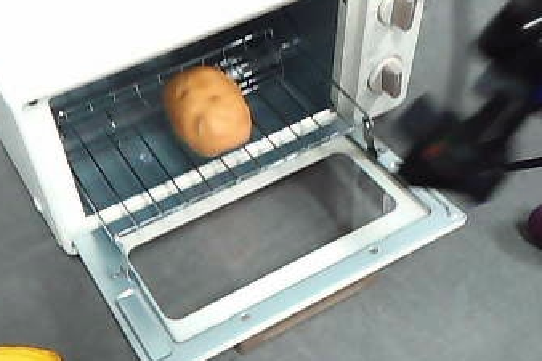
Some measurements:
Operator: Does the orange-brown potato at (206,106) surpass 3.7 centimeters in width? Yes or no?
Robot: yes
